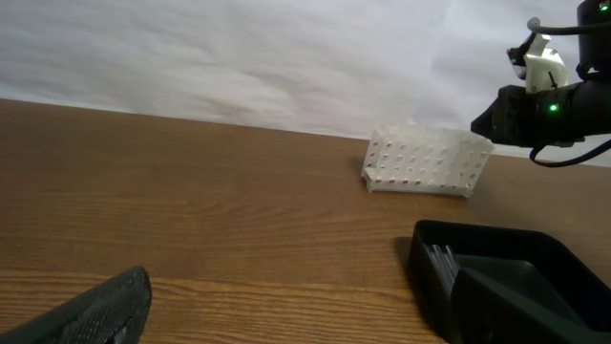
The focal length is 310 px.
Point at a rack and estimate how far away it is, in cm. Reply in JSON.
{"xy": [426, 163], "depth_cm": 46.8}
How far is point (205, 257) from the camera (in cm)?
32.3
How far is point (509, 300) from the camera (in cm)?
7.3
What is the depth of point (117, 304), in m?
0.083
